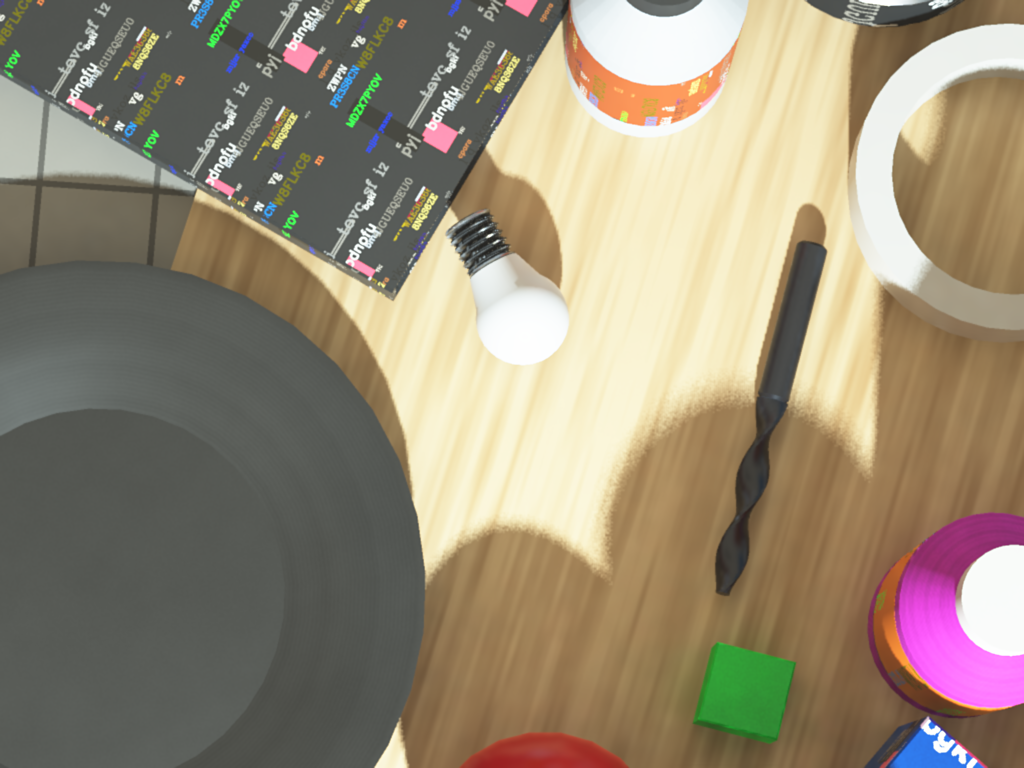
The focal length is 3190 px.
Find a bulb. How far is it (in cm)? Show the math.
Pixel: (508, 294)
Edges: (485, 209), (537, 361)
Apparent span = √((537 - 485)² + (361 - 209)²) = 161 px
True span ≈ 5.2 cm
Depth = focal length × true span / apparent span = 3190 × 5.2 / 161 = 103.0 cm
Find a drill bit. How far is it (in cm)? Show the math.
Pixel: (770, 406)
Edges: (722, 594), (813, 242)
Apparent span = √((813 - 722)² + (594 - 242)²) = 364 px
True span ≈ 11.6 cm
Depth = focal length × true span / apparent span = 3190 × 11.6 / 364 = 101.7 cm
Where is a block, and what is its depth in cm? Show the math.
Pixel: (744, 693)
Edges: (703, 682), (785, 703)
Apparent span = √((785 - 703)² + (703 - 682)²) = 85 px
True span ≈ 2.6 cm
Depth = focal length × true span / apparent span = 3190 × 2.6 / 85 = 97.6 cm
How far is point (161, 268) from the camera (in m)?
1.003
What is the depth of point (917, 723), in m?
0.948
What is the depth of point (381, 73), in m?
1.018
